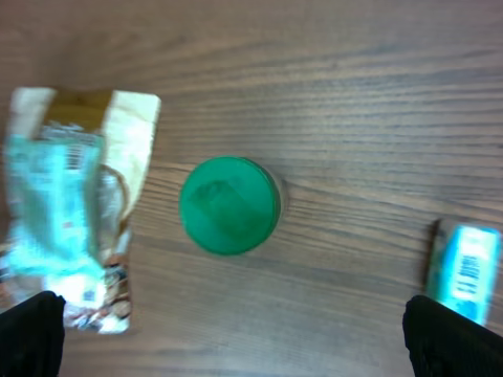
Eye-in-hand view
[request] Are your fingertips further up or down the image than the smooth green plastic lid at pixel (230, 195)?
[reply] The fingertips are further down in the image.
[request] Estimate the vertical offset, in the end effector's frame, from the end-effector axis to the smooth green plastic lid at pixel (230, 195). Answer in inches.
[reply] For the arm to point straight at the smooth green plastic lid at pixel (230, 195), its up/down shift in the tool frame is 1 inch down.
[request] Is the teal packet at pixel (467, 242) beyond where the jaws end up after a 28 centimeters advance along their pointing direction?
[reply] no
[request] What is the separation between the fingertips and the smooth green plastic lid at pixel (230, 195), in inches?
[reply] Approximately 5 inches.
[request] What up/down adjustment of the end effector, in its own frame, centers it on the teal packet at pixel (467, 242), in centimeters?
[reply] For the arm to point straight at the teal packet at pixel (467, 242), its up/down shift in the gripper's own frame is 5 centimeters down.
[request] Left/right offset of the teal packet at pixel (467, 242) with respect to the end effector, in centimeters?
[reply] For the teal packet at pixel (467, 242): 15 centimeters right.
